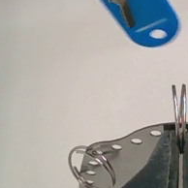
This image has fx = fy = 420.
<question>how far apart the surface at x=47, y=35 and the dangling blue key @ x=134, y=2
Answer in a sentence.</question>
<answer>Between the surface at x=47, y=35 and the dangling blue key @ x=134, y=2, the distance is 401 millimeters.</answer>
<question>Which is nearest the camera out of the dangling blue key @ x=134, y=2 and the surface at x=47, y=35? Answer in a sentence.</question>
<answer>Comparing the dangling blue key @ x=134, y=2 and the surface at x=47, y=35, the smaller distance from the camera belongs to the dangling blue key @ x=134, y=2.</answer>
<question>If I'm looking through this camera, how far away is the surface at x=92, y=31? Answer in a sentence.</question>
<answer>Measured from the camera, the surface at x=92, y=31 is 529 millimeters away.</answer>
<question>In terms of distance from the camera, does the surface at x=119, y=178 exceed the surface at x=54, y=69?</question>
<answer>nope</answer>
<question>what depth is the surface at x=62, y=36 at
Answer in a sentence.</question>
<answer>The surface at x=62, y=36 appears at a camera distance of 537 millimeters.</answer>
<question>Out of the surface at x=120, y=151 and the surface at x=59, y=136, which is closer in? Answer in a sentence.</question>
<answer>In this photo, of the surface at x=120, y=151 and the surface at x=59, y=136, the one closer to the camera is the surface at x=120, y=151.</answer>
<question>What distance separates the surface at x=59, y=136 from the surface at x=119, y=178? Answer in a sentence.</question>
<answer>The straight-line distance between the surface at x=59, y=136 and the surface at x=119, y=178 is 319 millimeters.</answer>
